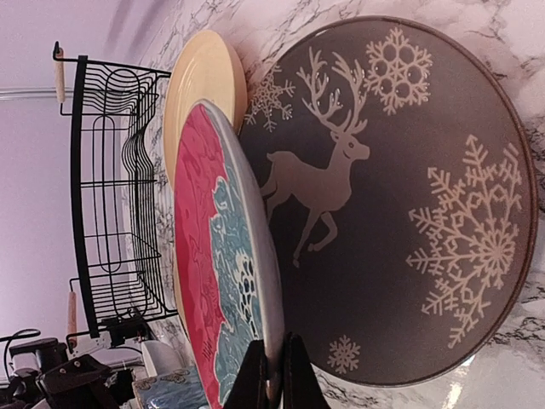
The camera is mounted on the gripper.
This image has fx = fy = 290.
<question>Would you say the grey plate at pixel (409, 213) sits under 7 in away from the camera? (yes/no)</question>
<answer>yes</answer>
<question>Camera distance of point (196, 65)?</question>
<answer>The distance from the camera to point (196, 65) is 12.9 in.</answer>
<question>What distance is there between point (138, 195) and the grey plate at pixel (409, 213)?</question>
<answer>Between point (138, 195) and the grey plate at pixel (409, 213), the distance is 25.6 in.</answer>
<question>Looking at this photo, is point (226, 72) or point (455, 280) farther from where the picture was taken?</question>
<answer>Of the two, point (226, 72) and point (455, 280), the farther is point (226, 72).</answer>
